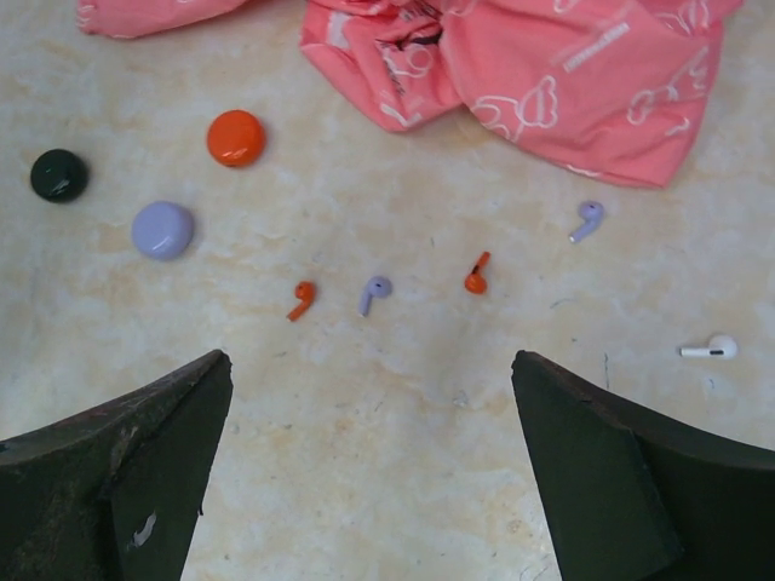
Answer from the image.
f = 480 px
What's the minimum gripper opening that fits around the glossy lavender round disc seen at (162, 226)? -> 49 mm
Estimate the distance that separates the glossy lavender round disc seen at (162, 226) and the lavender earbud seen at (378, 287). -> 183 mm
